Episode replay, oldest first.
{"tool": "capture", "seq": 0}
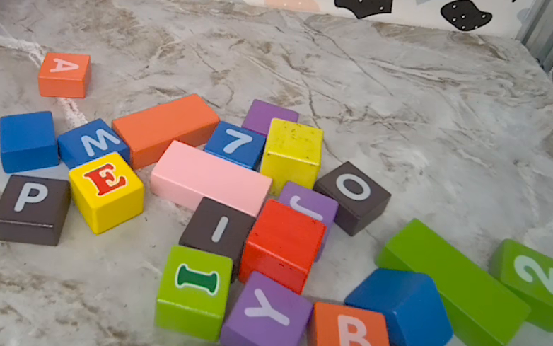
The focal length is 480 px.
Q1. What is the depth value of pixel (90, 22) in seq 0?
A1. I'd estimate 36.2 centimetres.

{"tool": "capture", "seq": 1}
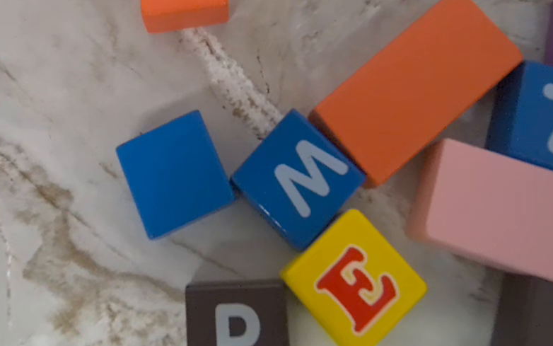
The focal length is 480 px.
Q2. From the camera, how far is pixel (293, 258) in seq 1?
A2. Approximately 16.0 centimetres.

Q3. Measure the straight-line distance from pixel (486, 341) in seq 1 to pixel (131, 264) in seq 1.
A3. It's about 11.2 centimetres.

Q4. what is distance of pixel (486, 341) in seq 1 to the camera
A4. It's roughly 16.4 centimetres from the lens.

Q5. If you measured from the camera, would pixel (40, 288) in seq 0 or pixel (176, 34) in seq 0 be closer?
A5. Pixel (40, 288) in seq 0 is closer.

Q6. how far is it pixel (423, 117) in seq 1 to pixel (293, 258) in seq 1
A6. Estimated: 5.7 centimetres.

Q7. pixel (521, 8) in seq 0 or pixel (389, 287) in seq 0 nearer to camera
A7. That's pixel (389, 287) in seq 0.

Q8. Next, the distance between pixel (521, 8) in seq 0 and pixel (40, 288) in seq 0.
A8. It comes to 48.9 centimetres.

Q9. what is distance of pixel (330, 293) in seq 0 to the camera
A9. Estimated at 23.8 centimetres.

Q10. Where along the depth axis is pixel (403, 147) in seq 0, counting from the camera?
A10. It's 33.0 centimetres away.

